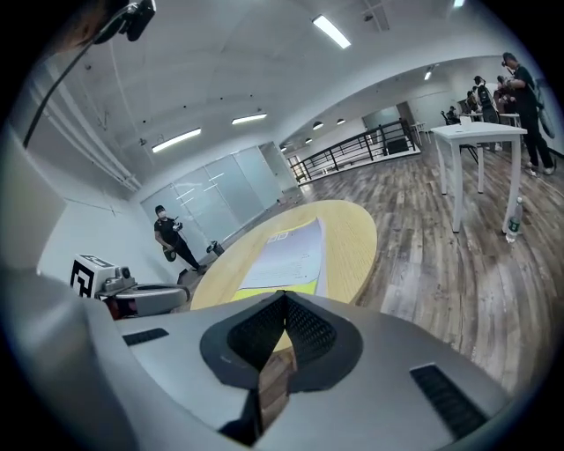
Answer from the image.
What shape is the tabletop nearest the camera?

Rounded, like an oval

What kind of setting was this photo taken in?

A large indoor room

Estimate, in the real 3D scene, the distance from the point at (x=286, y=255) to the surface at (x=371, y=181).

2.80 metres

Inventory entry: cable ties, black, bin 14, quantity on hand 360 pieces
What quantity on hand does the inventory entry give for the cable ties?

The entry gives 360 pieces on hand.

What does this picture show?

A fisheye view past a gripper's jaws shows papers on a wooden-topped table in a large room, with several people standing in the background.

